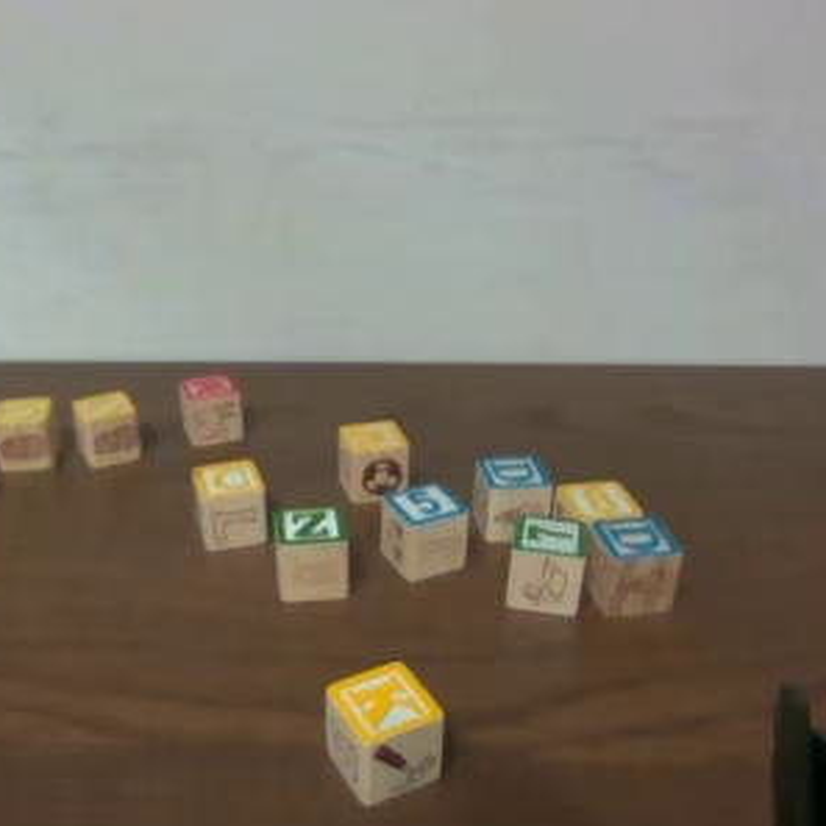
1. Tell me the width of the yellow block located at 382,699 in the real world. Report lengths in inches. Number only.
1.1
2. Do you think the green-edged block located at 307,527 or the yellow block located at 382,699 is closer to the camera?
yellow block
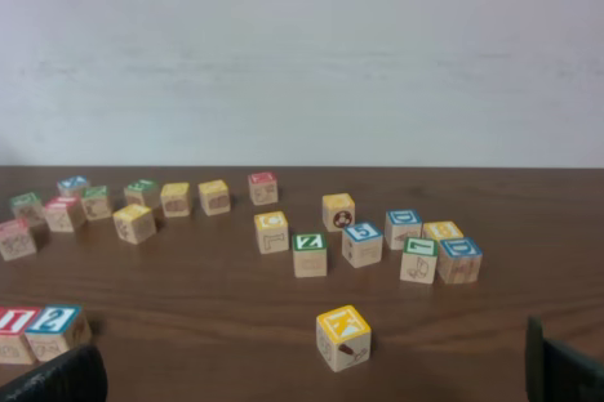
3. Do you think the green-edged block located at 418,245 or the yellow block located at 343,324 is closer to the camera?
yellow block
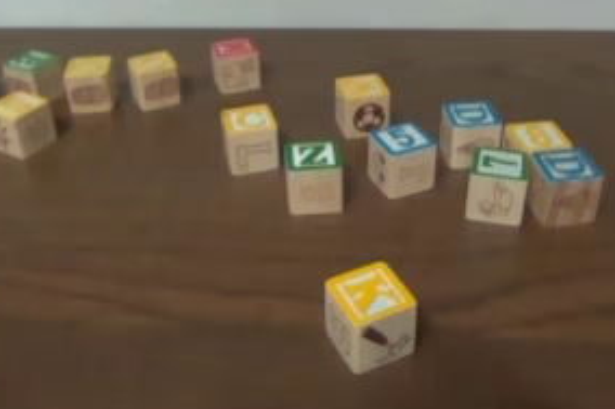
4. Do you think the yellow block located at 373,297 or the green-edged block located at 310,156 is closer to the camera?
yellow block
